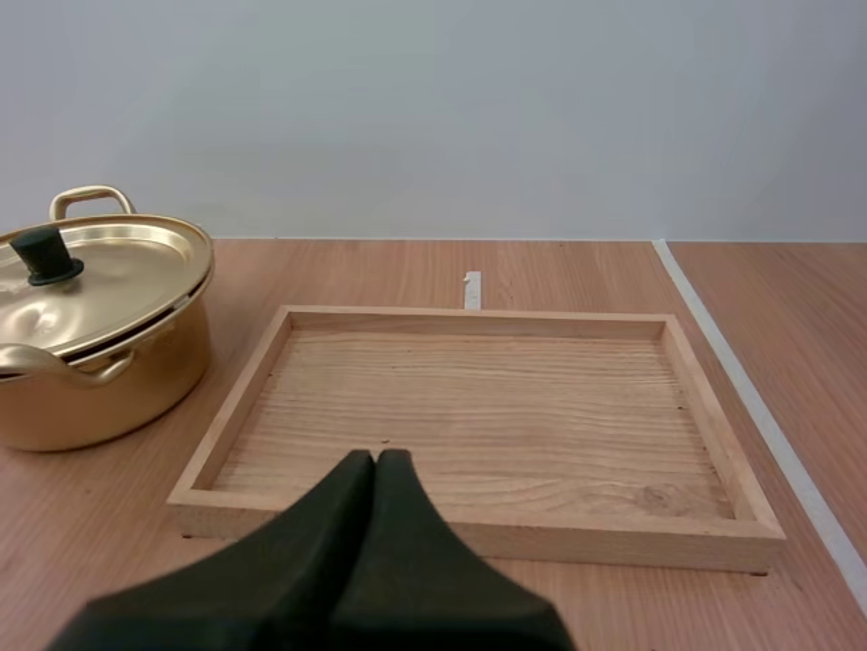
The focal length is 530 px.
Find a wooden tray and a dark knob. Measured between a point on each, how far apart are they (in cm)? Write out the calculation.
Wooden tray: pixel (571, 437), depth ≈ 27.5 cm
Dark knob: pixel (41, 247), depth ≈ 27.5 cm
Difference in the image plane ≈ 29.7 cm
Depth difference = 27.5 - 27.5 = 0.0 cm
Total distance = sqrt(difference in the image plane^2 + depth difference^2) = sqrt(29.7^2 + 0.0^2) = 29.7 cm
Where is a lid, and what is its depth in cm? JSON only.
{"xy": [128, 267], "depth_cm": 30.5}
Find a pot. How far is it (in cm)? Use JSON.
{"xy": [106, 342], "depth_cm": 24.9}
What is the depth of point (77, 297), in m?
0.276
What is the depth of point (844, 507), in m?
0.245
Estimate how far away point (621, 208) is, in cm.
45.4
